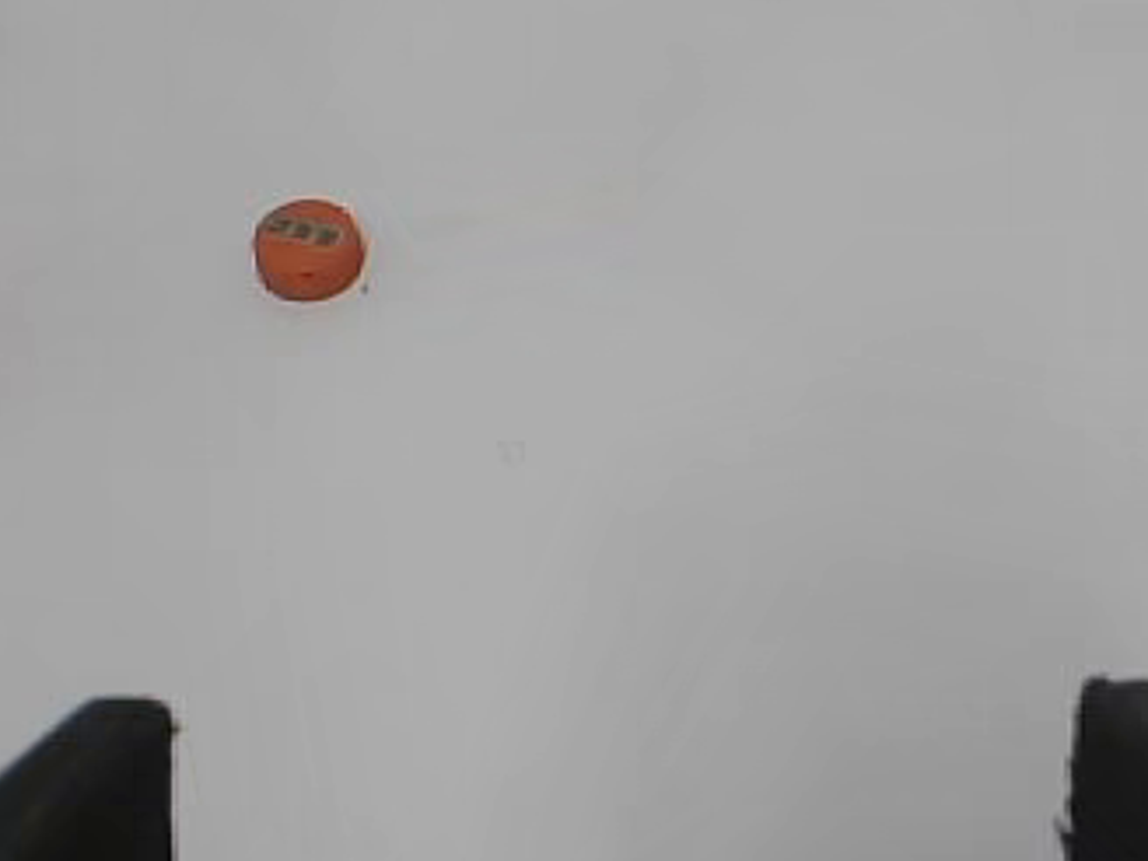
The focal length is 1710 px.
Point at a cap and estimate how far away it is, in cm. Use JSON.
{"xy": [313, 243], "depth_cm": 47.2}
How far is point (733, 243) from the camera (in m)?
0.491
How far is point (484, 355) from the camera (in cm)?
46.8
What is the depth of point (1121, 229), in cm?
48.6
